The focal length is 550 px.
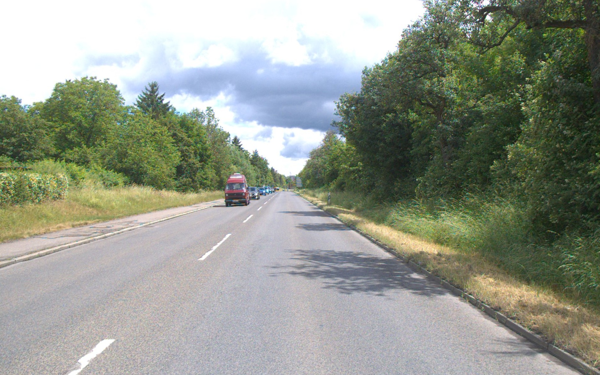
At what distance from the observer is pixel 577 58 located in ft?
37.7

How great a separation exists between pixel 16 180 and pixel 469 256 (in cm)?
2067

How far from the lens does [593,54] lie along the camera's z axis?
11.0 m

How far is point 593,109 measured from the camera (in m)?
11.0

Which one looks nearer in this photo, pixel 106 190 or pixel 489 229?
pixel 489 229

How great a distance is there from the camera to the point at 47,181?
90.2 ft

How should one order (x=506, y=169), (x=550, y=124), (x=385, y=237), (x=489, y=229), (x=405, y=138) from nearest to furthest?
(x=550, y=124) → (x=489, y=229) → (x=385, y=237) → (x=506, y=169) → (x=405, y=138)

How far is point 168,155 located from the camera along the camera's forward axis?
56.7m

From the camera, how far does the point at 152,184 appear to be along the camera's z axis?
5478 cm

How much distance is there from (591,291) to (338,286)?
146 inches

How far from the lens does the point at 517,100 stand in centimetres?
1788

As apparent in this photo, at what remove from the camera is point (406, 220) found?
19.2m

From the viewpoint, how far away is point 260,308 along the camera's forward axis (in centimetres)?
683

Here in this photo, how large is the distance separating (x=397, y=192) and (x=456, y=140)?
11.1 m

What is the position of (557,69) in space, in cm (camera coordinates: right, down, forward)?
(525, -229, 1113)

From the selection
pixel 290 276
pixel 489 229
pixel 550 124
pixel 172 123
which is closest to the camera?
pixel 290 276

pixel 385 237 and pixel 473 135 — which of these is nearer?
pixel 385 237

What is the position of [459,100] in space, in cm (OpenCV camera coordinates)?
(721, -375, 2474)

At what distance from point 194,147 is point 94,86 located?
1500cm

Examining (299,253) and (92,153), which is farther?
(92,153)

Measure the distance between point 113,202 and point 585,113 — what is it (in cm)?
2959

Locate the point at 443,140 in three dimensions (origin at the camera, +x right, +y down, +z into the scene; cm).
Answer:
(585, -183, 2225)

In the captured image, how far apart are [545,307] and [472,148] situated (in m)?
14.5
